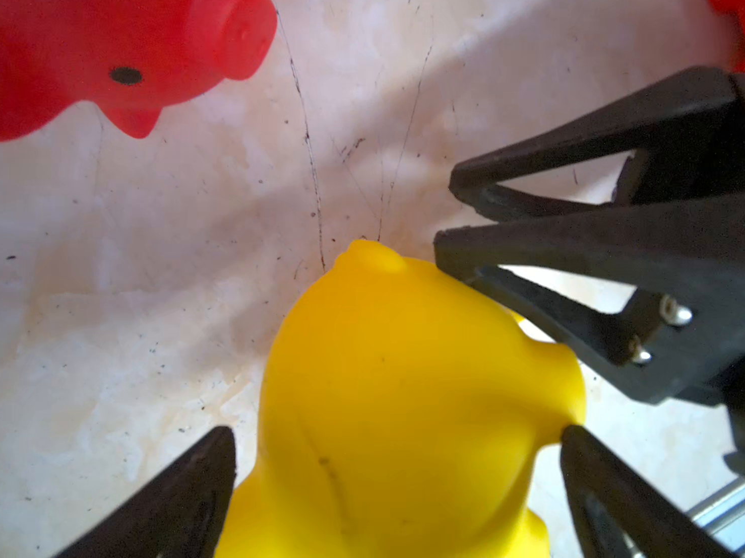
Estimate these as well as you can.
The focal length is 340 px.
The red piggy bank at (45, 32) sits eight centimetres from the camera.
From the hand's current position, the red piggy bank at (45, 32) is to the left.
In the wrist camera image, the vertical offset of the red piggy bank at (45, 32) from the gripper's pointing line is ten centimetres up.
